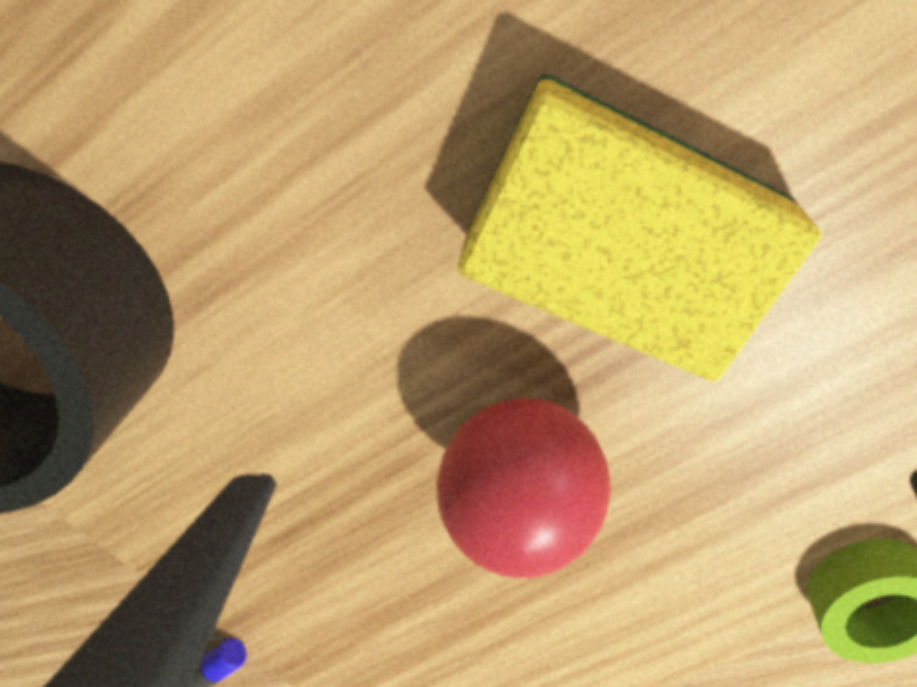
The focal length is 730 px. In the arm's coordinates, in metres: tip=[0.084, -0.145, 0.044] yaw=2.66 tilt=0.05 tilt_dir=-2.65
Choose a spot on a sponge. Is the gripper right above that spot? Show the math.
Sponge: at (633, 232)
Spot straight below the gripper: (576, 260)
Error right in the picture ≈ 0.016 m
Error up in the picture ≈ 0.008 m
Picture right, in the arm's axes = (cos(yaw), sin(yaw)) = (cos(2.66), sin(2.66)) = (-0.886, 0.463)
Picture up, in the arm's axes = (-sin(yaw), cos(yaw)) = (-0.463, -0.886)
Move = error right × picture right + error up × picture up = 0.016 × (-0.886, 0.463) + 0.008 × (-0.463, -0.886) = (-0.018, 0.000) m
Goal = tip + move = (0.084, -0.145) + (-0.018, 0.000) = (0.066, -0.145) m
Length of the move = √((-0.018)² + 0.000²) = 0.018 m
Lined up (within 0.02 m)? 0.018 < 0.02, so yes
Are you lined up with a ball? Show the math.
Ball: at (522, 487)
Spot straight below the gripper: (576, 260)
Error right in the picture ≈ -0.018 m
Error up in the picture ≈ -0.061 m
Picture right, in the arm's axes = (cos(yaw), sin(yaw)) = (cos(2.66), sin(2.66)) = (-0.886, 0.463)
Picture up, in the arm's axes = (-sin(yaw), cos(yaw)) = (-0.463, -0.886)
Move = error right × picture right + error up × picture up = -0.018 × (-0.886, 0.463) + (-0.061) × (-0.463, -0.886) = (0.044, 0.046) m
Goal = tip + move = (0.084, -0.145) + (0.044, 0.046) = (0.128, -0.099) m
Length of the move = √(0.044² + 0.046²) = 0.064 m
Lined up (within 0.02 m)? 0.064 ≥ 0.02, so no
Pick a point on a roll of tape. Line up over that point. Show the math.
Roll of tape: at (43, 292)
Spot straight below the gripper: (576, 260)
Error right in the picture ≈ -0.138 m
Error up in the picture ≈ 0.003 m
Picture right, in the arm's axes = (cos(yaw), sin(yaw)) = (cos(2.66), sin(2.66)) = (-0.886, 0.463)
Picture up, in the arm's axes = (-sin(yaw), cos(yaw)) = (-0.463, -0.886)
Move = error right × picture right + error up × picture up = -0.138 × (-0.886, 0.463) + 0.003 × (-0.463, -0.886) = (0.121, -0.067) m
Goal = tip + move = (0.084, -0.145) + (0.121, -0.067) = (0.205, -0.212) m
Length of the move = √(0.121² + (-0.067)²) = 0.138 m
Lined up already (within 0.02 m)? 0.138 ≥ 0.02, so no
